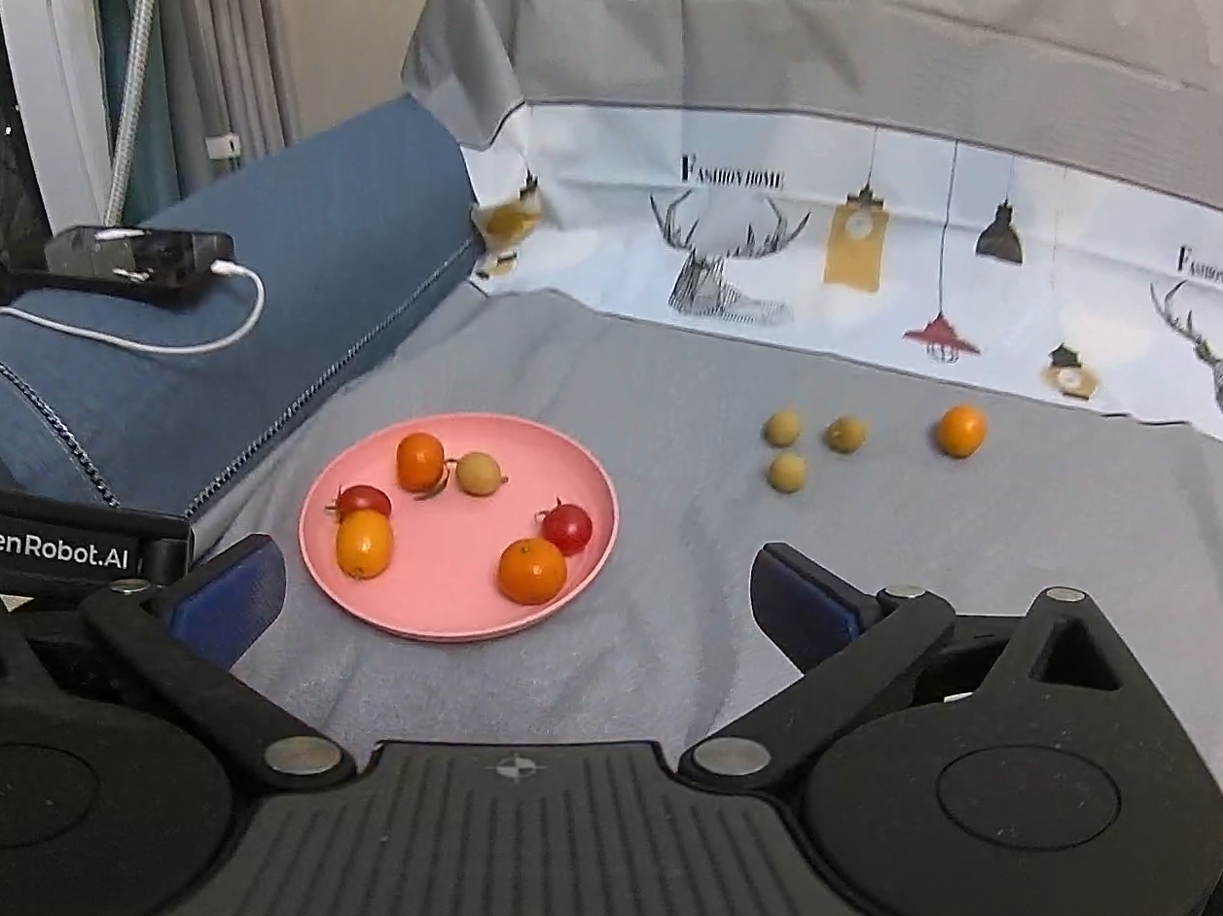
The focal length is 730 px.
Is the orange near [534, 572]'s center x pixel coordinate less than the brown-yellow round fruit near [782, 427]'s?
Yes
Looking from the bottom of the picture upward, is the brown-yellow round fruit near [782, 427] seen earlier than the orange near [534, 572]?
No
Suppose a gust pushed the brown-yellow round fruit near [782, 427] rightward in the camera's view. Would that bring it nearer to the orange near [534, 572] side to side?
No
